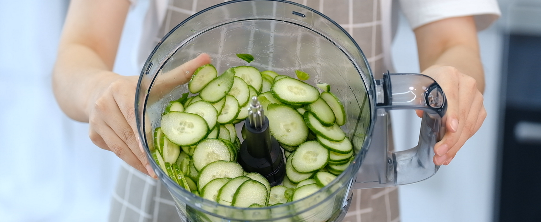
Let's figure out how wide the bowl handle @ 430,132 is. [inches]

approx. 2.2 in

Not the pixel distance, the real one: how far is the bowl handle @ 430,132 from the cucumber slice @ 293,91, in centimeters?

approx. 12.4 cm

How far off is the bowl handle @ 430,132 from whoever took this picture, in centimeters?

approx. 52.3 cm

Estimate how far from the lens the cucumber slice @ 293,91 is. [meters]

approx. 0.546 m

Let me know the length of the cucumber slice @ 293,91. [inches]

approx. 1.7 in

